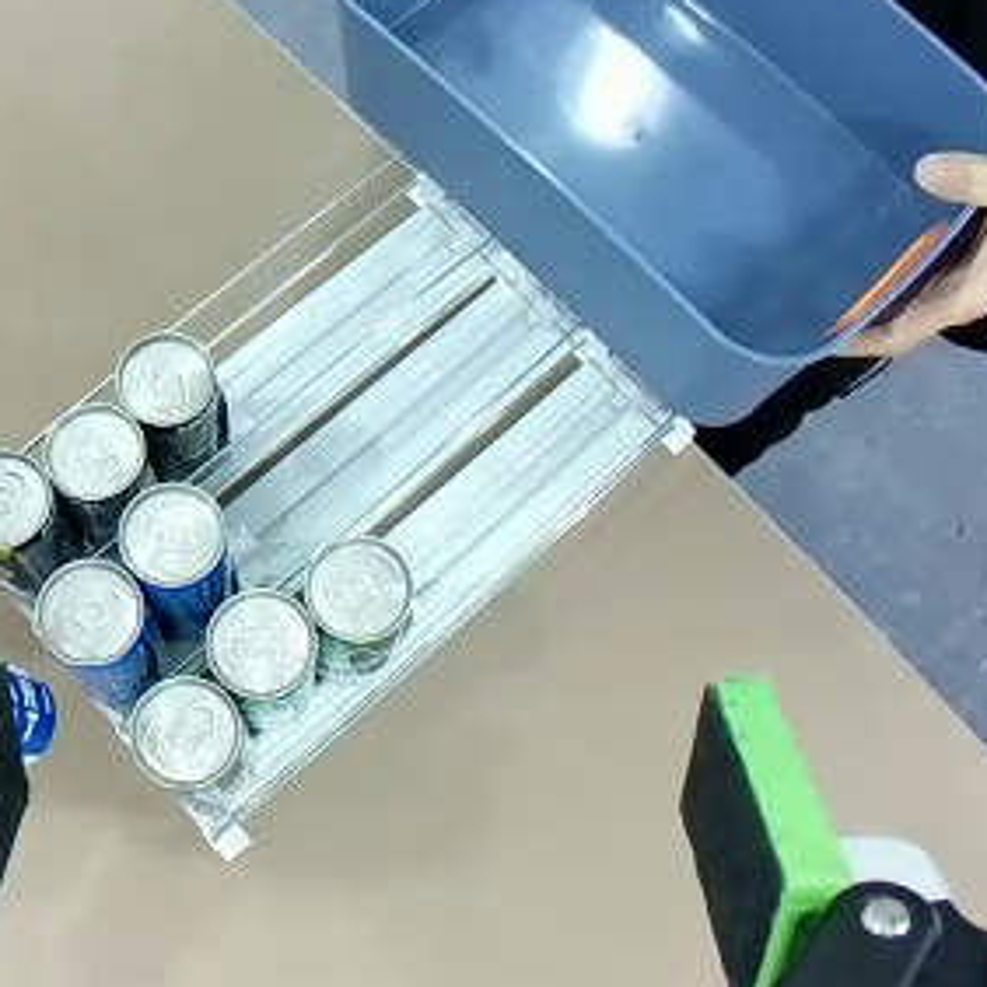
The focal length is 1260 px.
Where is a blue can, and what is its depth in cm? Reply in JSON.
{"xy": [173, 544], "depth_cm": 58.7}
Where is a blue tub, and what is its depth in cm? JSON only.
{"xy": [631, 64], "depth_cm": 63.8}
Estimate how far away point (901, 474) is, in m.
1.723
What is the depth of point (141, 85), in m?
0.863
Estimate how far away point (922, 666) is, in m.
1.616
